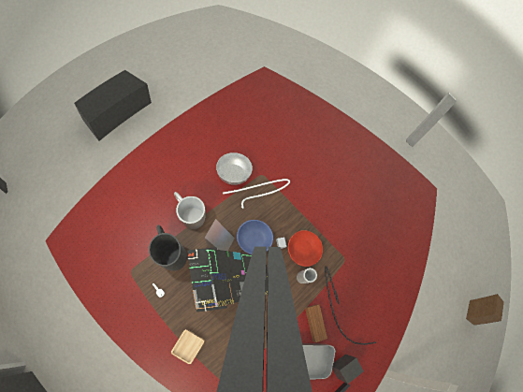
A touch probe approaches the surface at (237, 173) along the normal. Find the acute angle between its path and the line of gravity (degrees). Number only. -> 0
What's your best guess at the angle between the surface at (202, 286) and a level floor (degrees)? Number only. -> 0
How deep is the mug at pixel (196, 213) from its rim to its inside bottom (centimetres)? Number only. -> 5.8
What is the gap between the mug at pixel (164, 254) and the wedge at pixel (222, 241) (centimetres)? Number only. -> 5.9
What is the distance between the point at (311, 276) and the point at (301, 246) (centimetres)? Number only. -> 9.3
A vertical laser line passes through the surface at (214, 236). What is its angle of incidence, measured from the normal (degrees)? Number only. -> 54
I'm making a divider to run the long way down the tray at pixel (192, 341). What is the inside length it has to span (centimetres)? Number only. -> 7.3
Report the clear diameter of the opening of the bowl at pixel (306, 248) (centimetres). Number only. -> 9.8
